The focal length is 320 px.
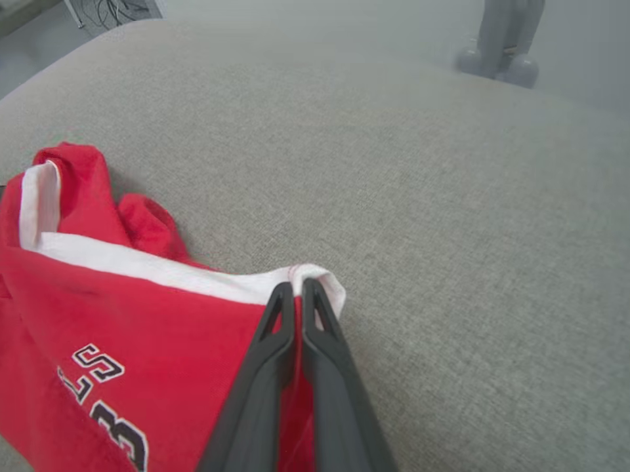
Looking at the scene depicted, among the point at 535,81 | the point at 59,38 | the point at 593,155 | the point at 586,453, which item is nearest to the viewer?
the point at 586,453

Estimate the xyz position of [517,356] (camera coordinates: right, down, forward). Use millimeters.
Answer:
(85, 51, 137)

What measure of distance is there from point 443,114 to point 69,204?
0.845 feet

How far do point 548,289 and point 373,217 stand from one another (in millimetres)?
90

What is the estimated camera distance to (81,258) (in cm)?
15.7

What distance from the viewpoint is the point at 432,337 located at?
0.476 ft

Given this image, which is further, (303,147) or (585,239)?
(303,147)

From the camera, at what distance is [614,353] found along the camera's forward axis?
0.438ft

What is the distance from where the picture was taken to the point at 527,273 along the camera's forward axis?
0.520ft

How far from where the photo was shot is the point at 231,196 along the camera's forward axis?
21.4 centimetres

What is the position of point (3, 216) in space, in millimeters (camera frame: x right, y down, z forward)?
(-179, -12, 172)

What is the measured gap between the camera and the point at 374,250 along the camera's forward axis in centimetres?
17.6

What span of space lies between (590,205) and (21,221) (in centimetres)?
31.3

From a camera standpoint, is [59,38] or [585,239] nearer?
[585,239]

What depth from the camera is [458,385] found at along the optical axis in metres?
0.133

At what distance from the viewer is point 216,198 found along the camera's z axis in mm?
215

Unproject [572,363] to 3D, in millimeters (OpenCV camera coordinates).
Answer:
(106, 52, 133)

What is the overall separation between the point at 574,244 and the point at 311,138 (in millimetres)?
167

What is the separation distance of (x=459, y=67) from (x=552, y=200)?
451 mm

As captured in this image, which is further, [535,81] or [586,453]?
[535,81]

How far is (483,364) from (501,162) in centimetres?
12.7

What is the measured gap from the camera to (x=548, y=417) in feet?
0.402

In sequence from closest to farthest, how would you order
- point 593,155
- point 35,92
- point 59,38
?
1. point 593,155
2. point 35,92
3. point 59,38
